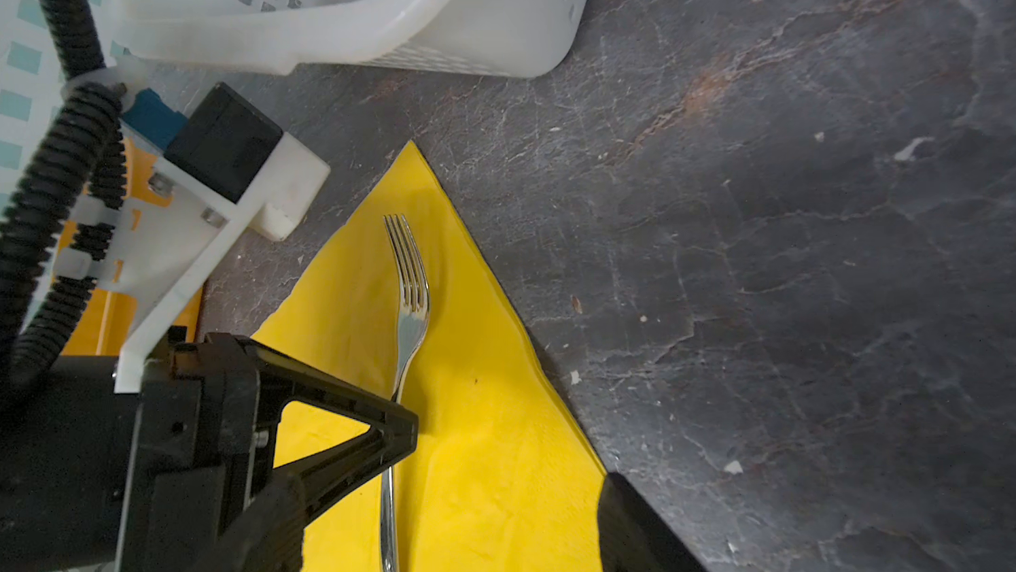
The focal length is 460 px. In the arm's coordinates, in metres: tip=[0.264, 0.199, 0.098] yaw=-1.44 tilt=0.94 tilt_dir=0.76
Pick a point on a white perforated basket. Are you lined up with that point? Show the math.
White perforated basket: at (344, 26)
Spot straight below the gripper: (598, 450)
Error right in the picture ≈ -0.011 m
Error up in the picture ≈ 0.099 m
Picture right, in the arm's axes = (cos(yaw), sin(yaw)) = (cos(-1.44), sin(-1.44)) = (0.130, -0.991)
Picture up, in the arm's axes = (-sin(yaw), cos(yaw)) = (0.991, 0.130)
Move = error right * picture right + error up * picture up = -0.011 * (0.130, -0.991) + 0.099 * (0.991, 0.130) = (0.097, 0.024) m
Target = tip + move = (0.264, 0.199) + (0.097, 0.024) = (0.361, 0.223) m
Length of the move = sqrt(0.097^2 + 0.024^2) = 0.100 m
Lined up (within 0.02 m)? 0.100 >= 0.02, so no
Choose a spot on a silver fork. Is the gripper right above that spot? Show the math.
Silver fork: at (409, 309)
Spot straight below the gripper: (598, 450)
Error right in the picture ≈ -0.085 m
Error up in the picture ≈ 0.053 m
Picture right, in the arm's axes = (cos(yaw), sin(yaw)) = (cos(-1.44), sin(-1.44)) = (0.130, -0.991)
Picture up, in the arm's axes = (-sin(yaw), cos(yaw)) = (0.991, 0.130)
Move = error right * picture right + error up * picture up = -0.085 * (0.130, -0.991) + 0.053 * (0.991, 0.130) = (0.041, 0.091) m
Target = tip + move = (0.264, 0.199) + (0.041, 0.091) = (0.305, 0.290) m
Length of the move = sqrt(0.041^2 + 0.091^2) = 0.100 m
Lined up (within 0.02 m)? 0.100 >= 0.02, so no
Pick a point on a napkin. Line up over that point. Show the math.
Napkin: at (486, 457)
Spot straight below the gripper: (598, 450)
Error right in the picture ≈ -0.045 m
Error up in the picture ≈ -0.006 m
Picture right, in the arm's axes = (cos(yaw), sin(yaw)) = (cos(-1.44), sin(-1.44)) = (0.130, -0.991)
Picture up, in the arm's axes = (-sin(yaw), cos(yaw)) = (0.991, 0.130)
Move = error right * picture right + error up * picture up = -0.045 * (0.130, -0.991) + (-0.006) * (0.991, 0.130) = (-0.012, 0.044) m
Target = tip + move = (0.264, 0.199) + (-0.012, 0.044) = (0.252, 0.243) m
Length of the move = sqrt((-0.012)^2 + 0.044^2) = 0.046 m
Lined up already (within 0.02 m)? 0.046 >= 0.02, so no
